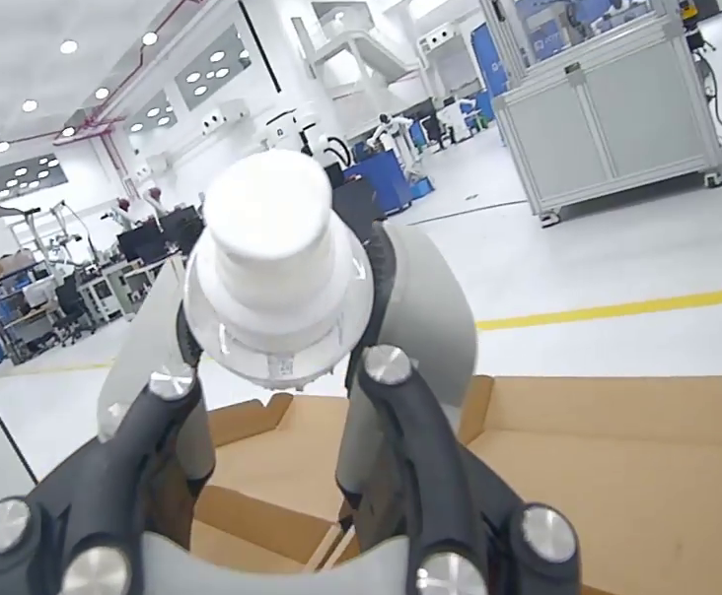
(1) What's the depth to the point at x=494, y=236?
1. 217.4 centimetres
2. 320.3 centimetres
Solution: 2.
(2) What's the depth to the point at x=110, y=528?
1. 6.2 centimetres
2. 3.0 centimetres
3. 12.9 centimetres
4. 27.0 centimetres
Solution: 1.
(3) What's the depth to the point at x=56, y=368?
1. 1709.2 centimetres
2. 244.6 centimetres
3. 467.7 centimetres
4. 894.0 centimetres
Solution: 3.
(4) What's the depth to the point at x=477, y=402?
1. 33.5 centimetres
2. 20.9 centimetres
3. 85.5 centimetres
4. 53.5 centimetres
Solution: 4.
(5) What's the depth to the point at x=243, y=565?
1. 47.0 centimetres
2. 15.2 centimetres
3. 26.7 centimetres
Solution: 1.
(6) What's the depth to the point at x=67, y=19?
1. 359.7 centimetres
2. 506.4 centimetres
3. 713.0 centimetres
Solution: 2.
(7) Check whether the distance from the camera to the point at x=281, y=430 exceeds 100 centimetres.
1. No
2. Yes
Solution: 1.
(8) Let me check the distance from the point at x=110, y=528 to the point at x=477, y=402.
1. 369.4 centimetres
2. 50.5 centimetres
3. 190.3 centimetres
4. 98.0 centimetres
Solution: 2.
